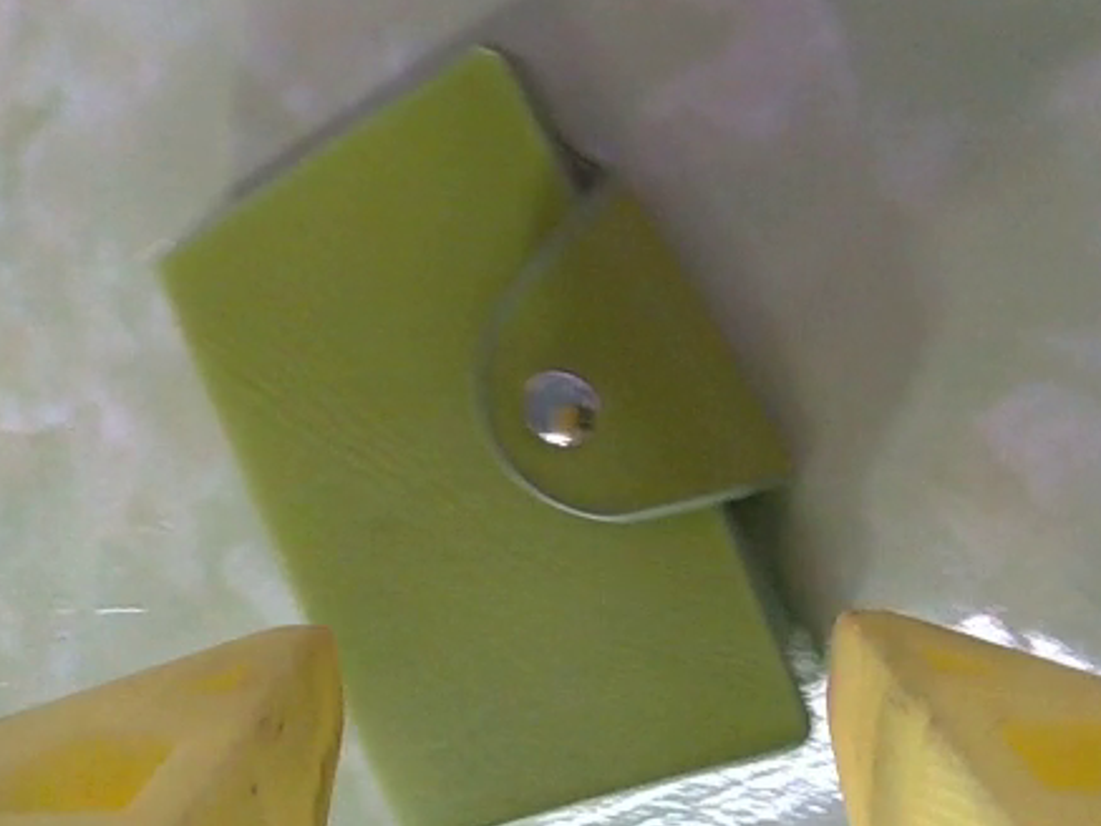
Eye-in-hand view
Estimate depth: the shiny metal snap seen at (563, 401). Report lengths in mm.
135 millimetres.
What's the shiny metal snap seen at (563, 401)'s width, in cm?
1.0 centimetres.
